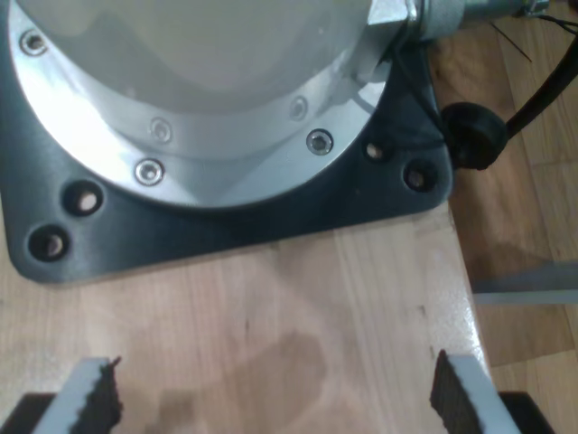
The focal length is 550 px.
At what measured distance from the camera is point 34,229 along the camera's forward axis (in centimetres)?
17.2

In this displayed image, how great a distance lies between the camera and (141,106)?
102 mm

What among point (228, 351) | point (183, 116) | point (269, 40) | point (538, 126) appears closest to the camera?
point (269, 40)

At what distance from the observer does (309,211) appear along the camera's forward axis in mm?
170

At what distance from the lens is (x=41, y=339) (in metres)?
0.174

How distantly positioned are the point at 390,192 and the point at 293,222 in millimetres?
38

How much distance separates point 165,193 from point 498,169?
3.225 feet

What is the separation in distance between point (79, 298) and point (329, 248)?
0.270 ft

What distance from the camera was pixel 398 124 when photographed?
0.181 m

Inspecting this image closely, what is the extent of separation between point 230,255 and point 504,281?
3.070 ft

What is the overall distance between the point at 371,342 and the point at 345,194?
50 millimetres

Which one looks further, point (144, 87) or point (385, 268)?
point (385, 268)

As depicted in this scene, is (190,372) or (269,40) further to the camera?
(190,372)

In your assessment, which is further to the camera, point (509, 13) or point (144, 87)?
point (509, 13)

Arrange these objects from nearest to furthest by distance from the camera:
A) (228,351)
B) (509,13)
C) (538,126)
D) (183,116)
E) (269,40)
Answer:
(269,40), (183,116), (509,13), (228,351), (538,126)

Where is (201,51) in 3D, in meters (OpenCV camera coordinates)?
(-0.013, -0.024, 0.080)

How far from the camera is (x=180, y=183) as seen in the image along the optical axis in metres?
0.161

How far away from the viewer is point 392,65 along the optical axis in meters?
0.156

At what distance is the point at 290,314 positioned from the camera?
18.3cm

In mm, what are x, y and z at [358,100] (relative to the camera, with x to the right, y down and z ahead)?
(20, -35, 161)

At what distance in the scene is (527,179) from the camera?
104.7 centimetres

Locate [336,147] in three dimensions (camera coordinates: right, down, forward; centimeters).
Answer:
(1.4, -2.3, 17.0)

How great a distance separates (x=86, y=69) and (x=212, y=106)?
22 millimetres
